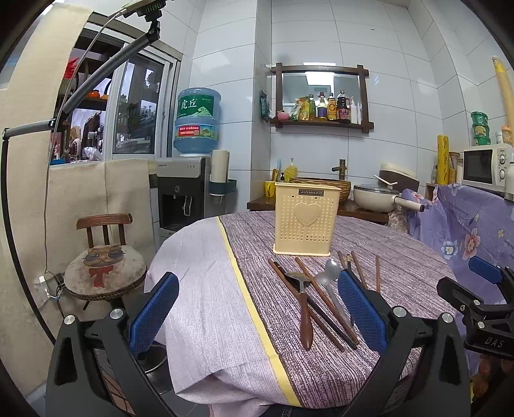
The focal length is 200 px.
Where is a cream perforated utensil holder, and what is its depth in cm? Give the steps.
Position in the image: (305, 209)
Endpoints: (275, 217), (334, 221)
Size in pixels = sqrt((334 - 275)**2 + (221 - 217)**2) = 59 px
Real size ~ 13.0 cm
Distance from the camera = focal length * real size / size in pixels = 200 * 13.0 / 59 = 44.1 cm
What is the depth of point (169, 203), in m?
1.058
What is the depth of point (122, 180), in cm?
81.2
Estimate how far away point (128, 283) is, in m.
0.451
